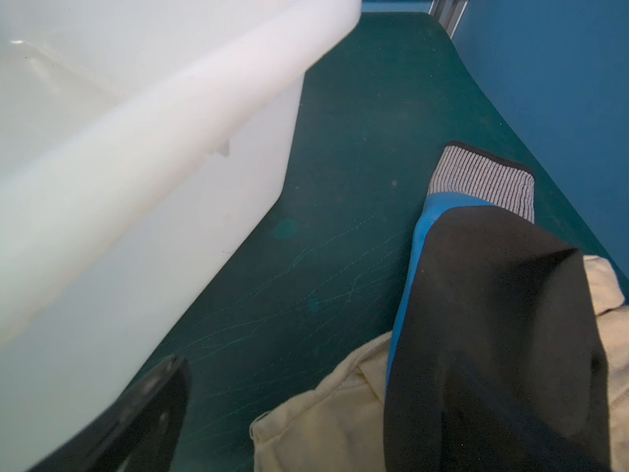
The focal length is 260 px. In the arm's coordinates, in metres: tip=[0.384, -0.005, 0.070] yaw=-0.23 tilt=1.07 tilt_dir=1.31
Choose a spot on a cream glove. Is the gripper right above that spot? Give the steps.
Cream glove: pixel (319, 421)
Going straight down, the gripper lands at: (303, 388)
Offset right in the picture ~ 0.009 m
Offset up in the picture ~ -0.012 m
Picture right, in the arm's axes = (cos(yaw), sin(yaw)) = (cos(-0.23), sin(-0.23)) = (0.974, -0.228)
Picture up, in the arm's axes = (-sin(yaw), cos(yaw)) = (0.228, 0.974)
Move = offset right * picture right + offset up * picture up = 0.009 * (0.974, -0.228) + (-0.012) * (0.228, 0.974) = (0.006, -0.014) m
Target = tip + move = (0.384, -0.005) + (0.006, -0.014) = (0.390, -0.019) m
Length of the move = sqrt(0.006**2 + (-0.014)**2) = 0.015 m
Lined up (within 0.02 m)? 0.015 < 0.02, so yes
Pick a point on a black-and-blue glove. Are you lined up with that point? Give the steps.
Black-and-blue glove: pixel (503, 286)
Going straight down, the gripper lands at: (303, 388)
Offset right in the picture ~ 0.116 m
Offset up in the picture ~ 0.050 m
Picture right, in the arm's axes = (cos(yaw), sin(yaw)) = (cos(-0.23), sin(-0.23)) = (0.974, -0.228)
Picture up, in the arm's axes = (-sin(yaw), cos(yaw)) = (0.228, 0.974)
Move = offset right * picture right + offset up * picture up = 0.116 * (0.974, -0.228) + 0.050 * (0.228, 0.974) = (0.124, 0.022) m
Target = tip + move = (0.384, -0.005) + (0.124, 0.022) = (0.508, 0.017) m
Length of the move = sqrt(0.124**2 + 0.022**2) = 0.126 m
Lined up (within 0.02 m)? 0.126 >= 0.02, so no
